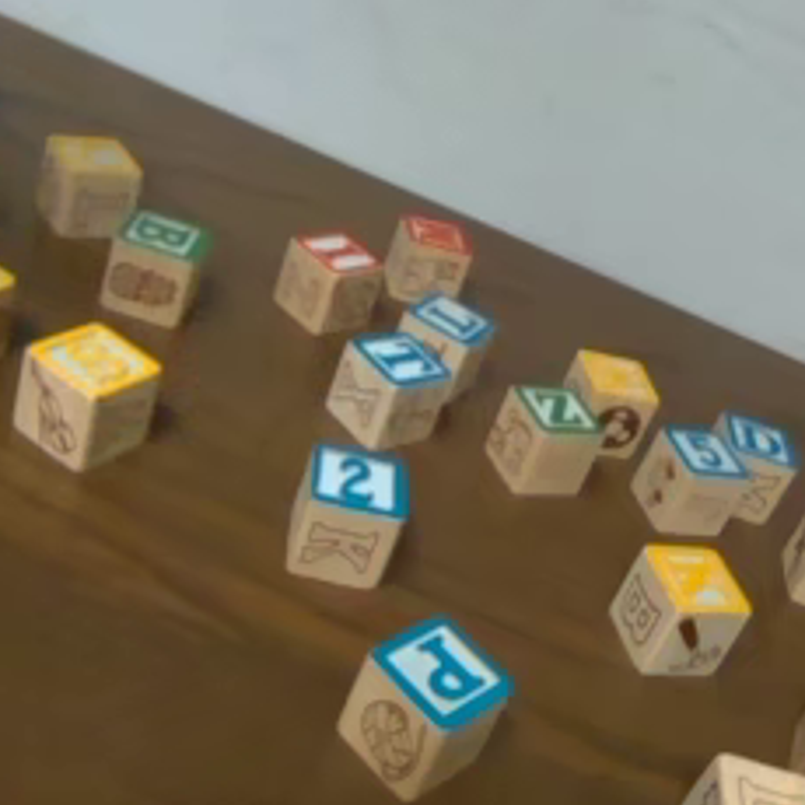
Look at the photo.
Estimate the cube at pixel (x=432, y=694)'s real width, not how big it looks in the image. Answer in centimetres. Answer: about 4.1 cm
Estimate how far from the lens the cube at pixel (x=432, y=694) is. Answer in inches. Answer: about 11.4 in
